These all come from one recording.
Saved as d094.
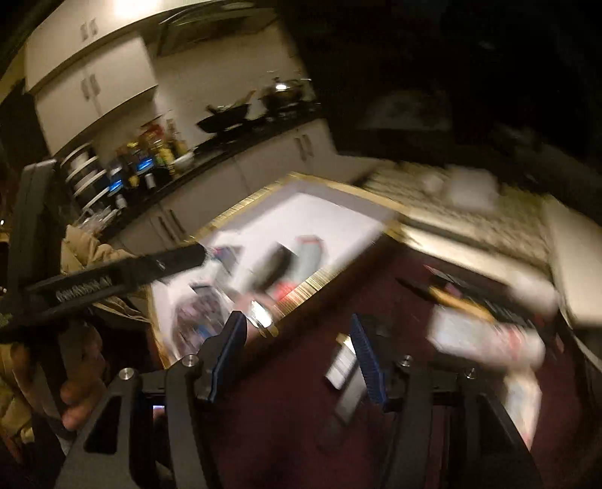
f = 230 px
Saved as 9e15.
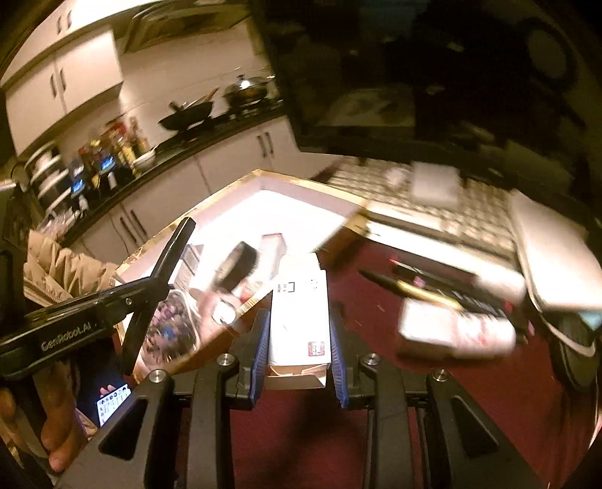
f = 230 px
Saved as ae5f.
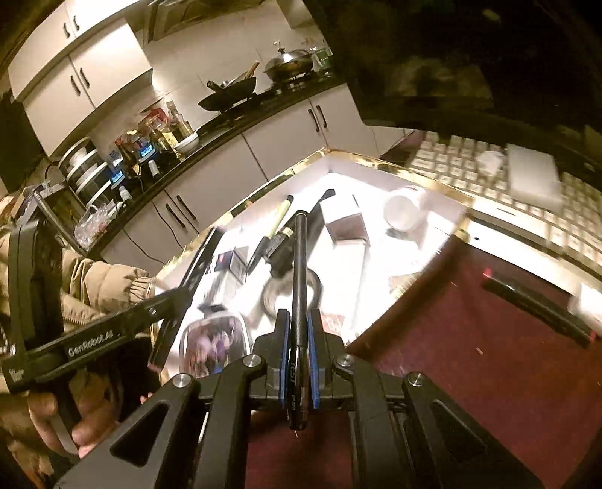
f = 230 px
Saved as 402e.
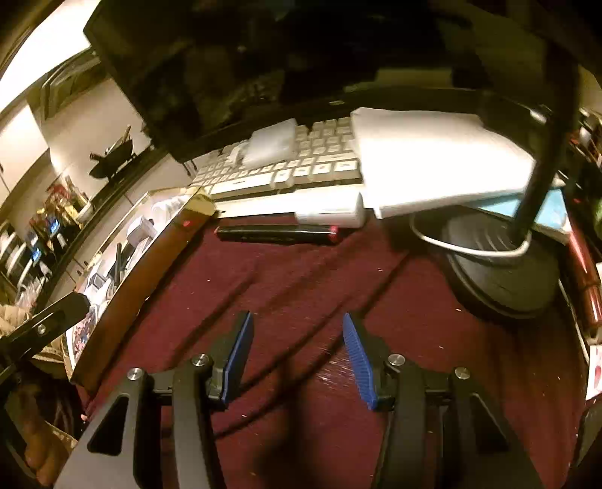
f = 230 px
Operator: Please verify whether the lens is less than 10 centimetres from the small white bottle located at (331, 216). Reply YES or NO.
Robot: NO
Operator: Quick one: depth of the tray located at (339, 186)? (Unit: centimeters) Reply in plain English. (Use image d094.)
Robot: Depth: 33.0 centimetres.
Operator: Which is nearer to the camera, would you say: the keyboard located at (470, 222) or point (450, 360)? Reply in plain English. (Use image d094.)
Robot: Point (450, 360) is closest.
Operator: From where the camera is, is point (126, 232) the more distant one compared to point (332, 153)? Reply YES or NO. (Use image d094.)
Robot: NO
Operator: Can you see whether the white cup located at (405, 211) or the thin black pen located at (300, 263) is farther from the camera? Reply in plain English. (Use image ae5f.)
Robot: I'd go with the white cup.
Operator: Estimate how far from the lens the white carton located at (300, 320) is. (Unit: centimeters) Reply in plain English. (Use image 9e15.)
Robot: 10.9 centimetres, roughly.
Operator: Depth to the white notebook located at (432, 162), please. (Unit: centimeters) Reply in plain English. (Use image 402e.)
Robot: Estimated at 15.3 centimetres.
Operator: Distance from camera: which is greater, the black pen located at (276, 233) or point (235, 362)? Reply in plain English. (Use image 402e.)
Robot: The black pen located at (276, 233), I'd say.
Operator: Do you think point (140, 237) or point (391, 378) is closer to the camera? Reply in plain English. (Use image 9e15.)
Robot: The closer one is point (391, 378).
